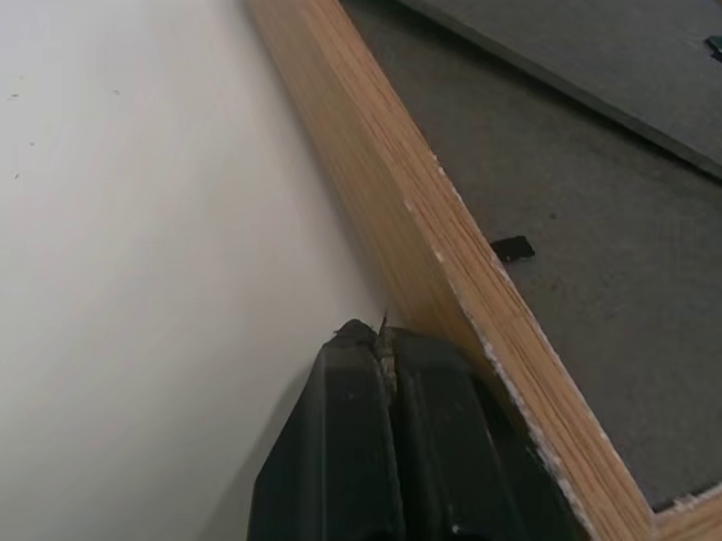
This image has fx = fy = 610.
- closer to camera (point x=342, y=129 vs the folded stand leg seen at x=560, y=32): Point x=342, y=129.
- closer to camera (point x=626, y=281 vs point x=236, y=216): Point x=626, y=281.
- closer to camera (point x=687, y=281 vs point x=523, y=431): Point x=523, y=431.
- closer to camera (point x=669, y=108 vs point x=664, y=506): Point x=664, y=506.
- distance between point x=687, y=281 and the folded stand leg seen at x=560, y=32: 61 millimetres.
- d(point x=669, y=108, point x=664, y=506): 87 millimetres.
